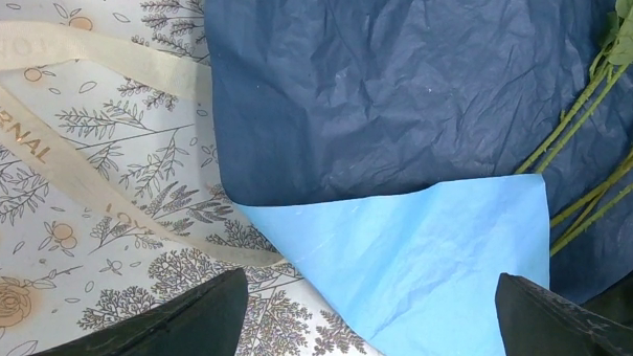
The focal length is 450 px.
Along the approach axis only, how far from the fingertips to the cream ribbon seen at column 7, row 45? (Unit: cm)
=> Approx. 15.5 cm.
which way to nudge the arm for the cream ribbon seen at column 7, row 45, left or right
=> Left.
